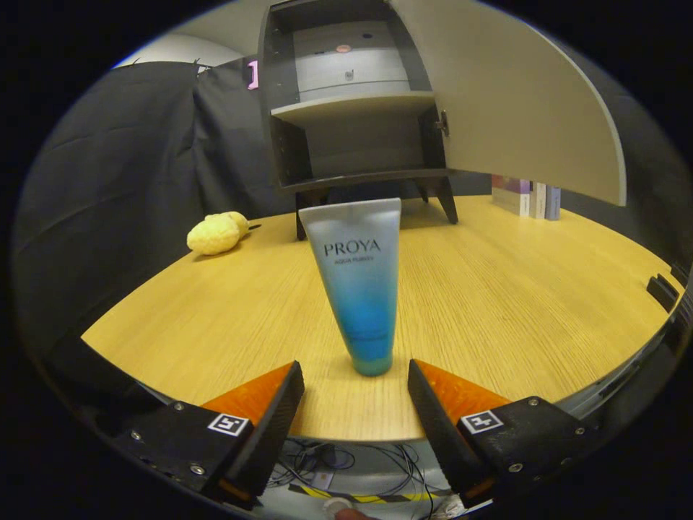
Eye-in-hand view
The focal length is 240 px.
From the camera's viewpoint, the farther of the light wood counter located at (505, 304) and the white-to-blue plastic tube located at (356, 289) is the light wood counter.
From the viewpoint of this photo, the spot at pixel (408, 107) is 41 cm away.
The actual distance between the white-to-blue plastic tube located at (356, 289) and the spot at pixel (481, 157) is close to 28 cm.
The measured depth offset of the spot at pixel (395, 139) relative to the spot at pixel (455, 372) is 43 cm.
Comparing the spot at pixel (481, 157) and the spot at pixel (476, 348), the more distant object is the spot at pixel (481, 157).
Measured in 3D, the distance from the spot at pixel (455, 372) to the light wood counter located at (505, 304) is 10 cm.
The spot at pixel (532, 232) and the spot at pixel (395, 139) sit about 44 cm from each other.
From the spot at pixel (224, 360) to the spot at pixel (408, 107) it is 60 cm.
